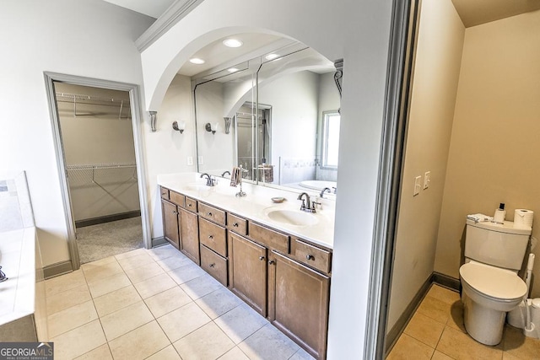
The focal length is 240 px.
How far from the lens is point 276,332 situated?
180 centimetres

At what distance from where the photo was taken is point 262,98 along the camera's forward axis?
2.46 meters

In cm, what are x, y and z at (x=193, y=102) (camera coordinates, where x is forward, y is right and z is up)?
(336, -106, 108)

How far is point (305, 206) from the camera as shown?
197cm

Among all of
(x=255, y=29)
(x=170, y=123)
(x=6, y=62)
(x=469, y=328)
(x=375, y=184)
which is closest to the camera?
(x=375, y=184)

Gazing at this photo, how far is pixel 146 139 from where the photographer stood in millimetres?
3002

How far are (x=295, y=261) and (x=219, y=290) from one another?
1142mm

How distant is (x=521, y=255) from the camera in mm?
1850

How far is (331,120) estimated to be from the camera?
6.34 ft

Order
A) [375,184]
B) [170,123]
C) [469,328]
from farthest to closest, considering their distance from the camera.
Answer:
[170,123], [469,328], [375,184]

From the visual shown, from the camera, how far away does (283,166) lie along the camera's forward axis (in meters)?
2.38

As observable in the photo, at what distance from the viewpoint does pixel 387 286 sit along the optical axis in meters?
1.15

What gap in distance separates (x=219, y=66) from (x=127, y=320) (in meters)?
2.73

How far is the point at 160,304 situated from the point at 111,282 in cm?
74

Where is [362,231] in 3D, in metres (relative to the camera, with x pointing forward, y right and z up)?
(1.15, 0.44, -0.25)

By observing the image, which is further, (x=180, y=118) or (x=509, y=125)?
(x=180, y=118)

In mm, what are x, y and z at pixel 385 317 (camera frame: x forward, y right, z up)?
(1180, 564, -674)

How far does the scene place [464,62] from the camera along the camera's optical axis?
205 cm

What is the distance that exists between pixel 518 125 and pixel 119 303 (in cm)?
360

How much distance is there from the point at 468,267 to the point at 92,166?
503 cm

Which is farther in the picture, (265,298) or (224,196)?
(224,196)

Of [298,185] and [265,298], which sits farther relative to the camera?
[298,185]

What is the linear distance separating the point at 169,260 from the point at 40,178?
1.54m
